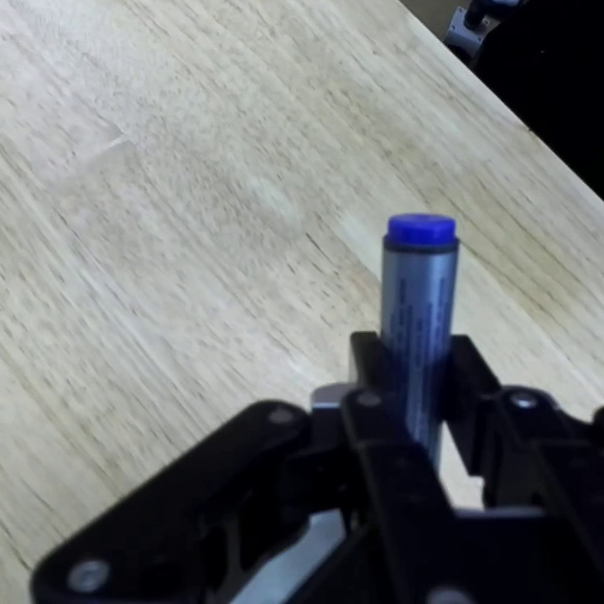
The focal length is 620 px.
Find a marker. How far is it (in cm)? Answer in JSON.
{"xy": [421, 244], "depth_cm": 14.8}
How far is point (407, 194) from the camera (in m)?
0.33
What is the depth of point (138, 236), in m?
0.30
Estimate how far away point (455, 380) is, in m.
0.15
